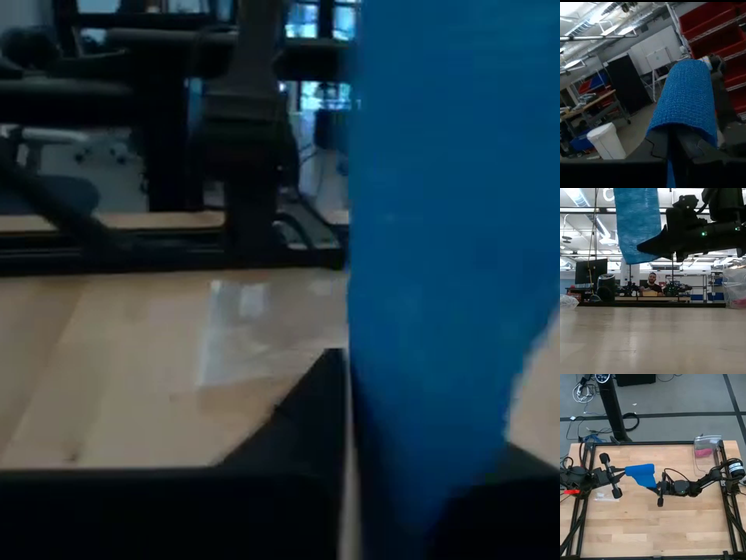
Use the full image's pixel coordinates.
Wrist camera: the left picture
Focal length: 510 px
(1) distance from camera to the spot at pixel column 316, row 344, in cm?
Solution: 38.1 centimeters from the camera.
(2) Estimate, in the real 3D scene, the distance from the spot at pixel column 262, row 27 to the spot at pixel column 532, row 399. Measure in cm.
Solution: Close to 38.5 centimeters.
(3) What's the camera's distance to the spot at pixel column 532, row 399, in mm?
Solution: It's roughly 325 millimeters from the lens.
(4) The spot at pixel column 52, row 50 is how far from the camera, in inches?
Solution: Estimated at 43.0 inches.
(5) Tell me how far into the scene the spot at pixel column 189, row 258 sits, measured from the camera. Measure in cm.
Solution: Its depth is about 49.7 centimeters.
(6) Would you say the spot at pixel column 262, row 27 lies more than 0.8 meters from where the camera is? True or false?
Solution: false
